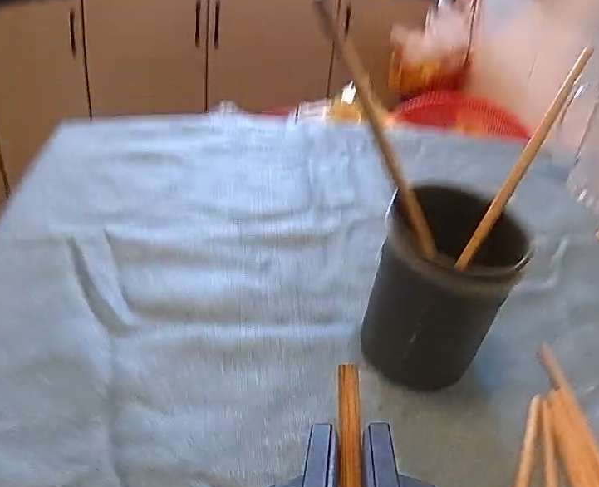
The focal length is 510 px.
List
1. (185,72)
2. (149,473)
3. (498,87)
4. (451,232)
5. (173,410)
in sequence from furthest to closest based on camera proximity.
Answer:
(185,72), (498,87), (451,232), (173,410), (149,473)

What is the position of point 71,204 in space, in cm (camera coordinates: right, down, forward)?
(-20.4, -3.9, 42.4)

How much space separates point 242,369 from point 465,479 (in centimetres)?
14.5

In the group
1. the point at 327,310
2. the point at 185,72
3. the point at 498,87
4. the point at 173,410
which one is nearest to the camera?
the point at 173,410

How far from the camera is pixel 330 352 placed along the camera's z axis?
0.32 metres

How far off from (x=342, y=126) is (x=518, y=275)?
1.241ft

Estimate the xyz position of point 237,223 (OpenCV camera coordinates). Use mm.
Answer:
(-51, -16, 416)

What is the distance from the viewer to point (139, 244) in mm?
386

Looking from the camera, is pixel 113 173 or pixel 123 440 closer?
pixel 123 440

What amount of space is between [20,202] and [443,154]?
44.7 centimetres

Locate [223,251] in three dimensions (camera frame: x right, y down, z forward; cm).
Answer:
(-5.8, 0.5, 38.8)

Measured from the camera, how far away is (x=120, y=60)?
1.38 meters

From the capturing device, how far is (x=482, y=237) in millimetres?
283

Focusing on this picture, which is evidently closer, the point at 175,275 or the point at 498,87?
the point at 175,275

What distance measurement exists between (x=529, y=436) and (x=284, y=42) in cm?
135.2

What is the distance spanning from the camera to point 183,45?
1381 mm

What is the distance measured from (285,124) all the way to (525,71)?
0.71 m

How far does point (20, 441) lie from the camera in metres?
0.24

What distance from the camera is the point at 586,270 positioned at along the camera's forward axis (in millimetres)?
413

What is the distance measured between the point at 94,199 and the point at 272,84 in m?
1.14

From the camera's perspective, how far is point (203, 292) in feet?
1.15

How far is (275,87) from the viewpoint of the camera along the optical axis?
58.84 inches

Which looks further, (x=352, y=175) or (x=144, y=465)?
(x=352, y=175)
